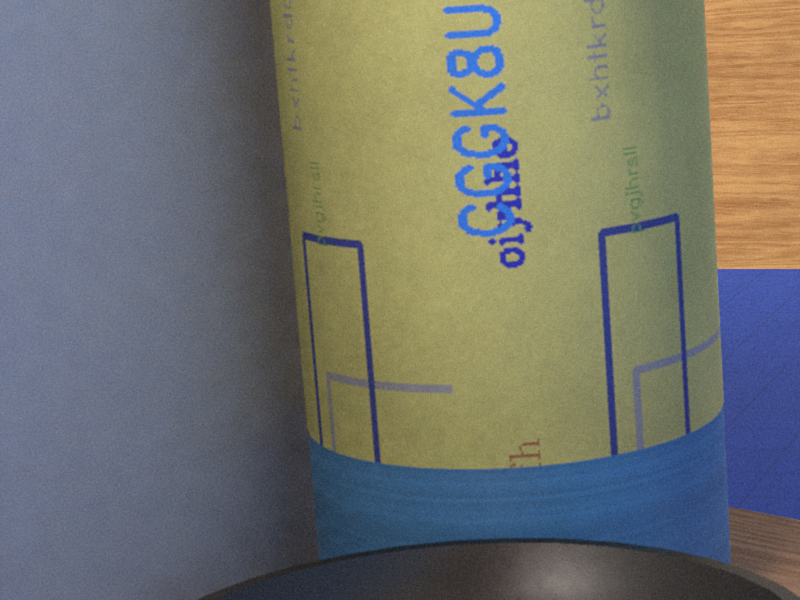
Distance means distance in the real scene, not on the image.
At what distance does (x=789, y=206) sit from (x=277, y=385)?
1.190 meters

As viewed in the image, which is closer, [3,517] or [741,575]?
[3,517]

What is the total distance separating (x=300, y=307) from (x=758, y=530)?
125 millimetres

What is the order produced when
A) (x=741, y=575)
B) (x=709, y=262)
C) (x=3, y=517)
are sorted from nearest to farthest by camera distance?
(x=3, y=517)
(x=741, y=575)
(x=709, y=262)

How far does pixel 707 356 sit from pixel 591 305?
3.6cm

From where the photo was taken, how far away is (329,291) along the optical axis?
431mm

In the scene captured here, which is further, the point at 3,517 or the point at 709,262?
the point at 709,262

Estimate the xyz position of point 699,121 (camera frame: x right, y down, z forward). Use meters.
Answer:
(0.059, -0.035, 0.432)

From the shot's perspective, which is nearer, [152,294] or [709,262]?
[152,294]

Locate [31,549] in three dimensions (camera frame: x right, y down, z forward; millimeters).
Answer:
(-63, 42, 370)

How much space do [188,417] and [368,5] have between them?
8.8 cm

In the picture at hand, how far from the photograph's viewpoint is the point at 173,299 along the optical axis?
0.421 meters

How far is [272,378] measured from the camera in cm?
46.6

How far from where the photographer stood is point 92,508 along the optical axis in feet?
1.281

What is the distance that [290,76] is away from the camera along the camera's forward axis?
0.431m

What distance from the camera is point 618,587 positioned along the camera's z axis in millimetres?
405

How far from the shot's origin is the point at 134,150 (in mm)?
406

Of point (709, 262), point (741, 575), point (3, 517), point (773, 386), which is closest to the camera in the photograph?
point (3, 517)

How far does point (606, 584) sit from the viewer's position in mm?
407

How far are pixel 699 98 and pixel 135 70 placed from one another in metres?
0.112

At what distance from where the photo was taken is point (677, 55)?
42.1 centimetres

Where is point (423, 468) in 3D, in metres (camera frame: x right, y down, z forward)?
(0.005, 0.033, 0.424)

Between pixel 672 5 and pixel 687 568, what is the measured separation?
0.108 meters
